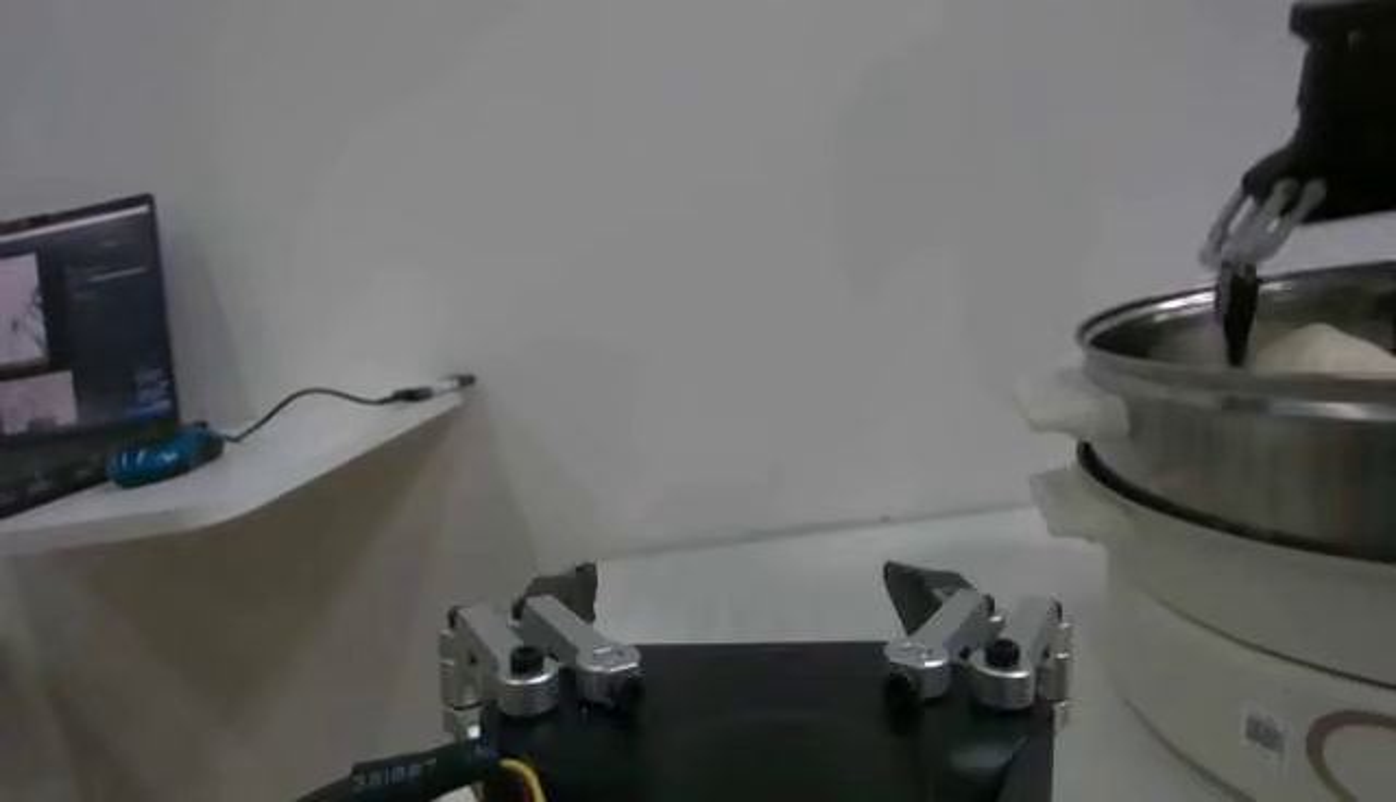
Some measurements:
Query: Width across the white handle at (x=1063, y=404), please.
Result: 5.8 centimeters
Query: What is the depth value of the white handle at (x=1063, y=404)?
Result: 36.9 centimeters
